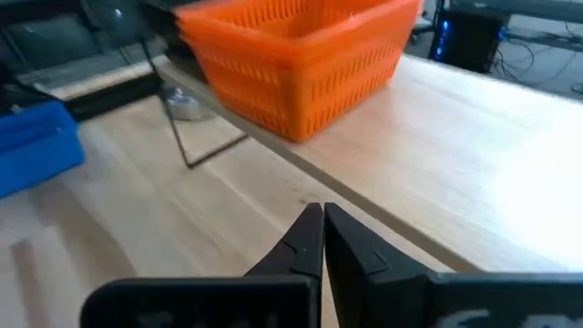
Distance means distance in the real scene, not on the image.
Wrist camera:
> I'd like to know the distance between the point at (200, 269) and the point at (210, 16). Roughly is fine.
Around 23cm.
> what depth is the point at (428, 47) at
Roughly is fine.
Around 272cm.
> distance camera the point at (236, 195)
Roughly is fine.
Somewhere near 37cm.
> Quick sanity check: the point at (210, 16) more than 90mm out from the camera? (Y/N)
Y
